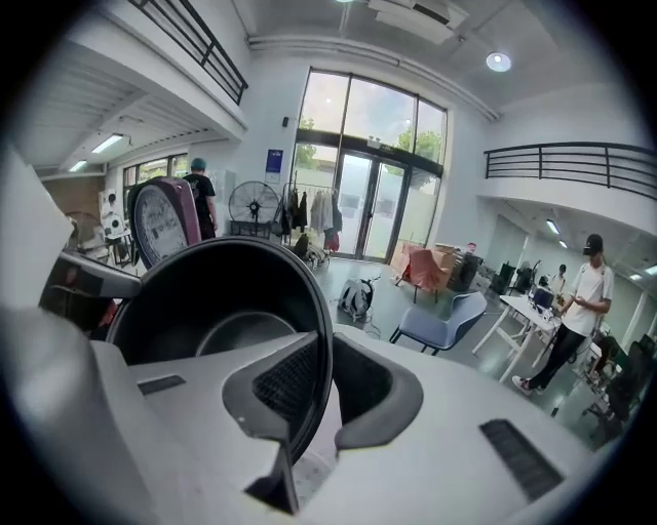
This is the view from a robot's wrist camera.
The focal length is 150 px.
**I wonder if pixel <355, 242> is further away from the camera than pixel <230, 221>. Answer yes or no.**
yes

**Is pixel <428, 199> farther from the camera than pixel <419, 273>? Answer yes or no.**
yes

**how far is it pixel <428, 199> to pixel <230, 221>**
441cm

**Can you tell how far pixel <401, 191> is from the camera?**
319cm

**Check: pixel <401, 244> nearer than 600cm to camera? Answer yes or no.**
yes

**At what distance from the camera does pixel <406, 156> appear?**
289cm

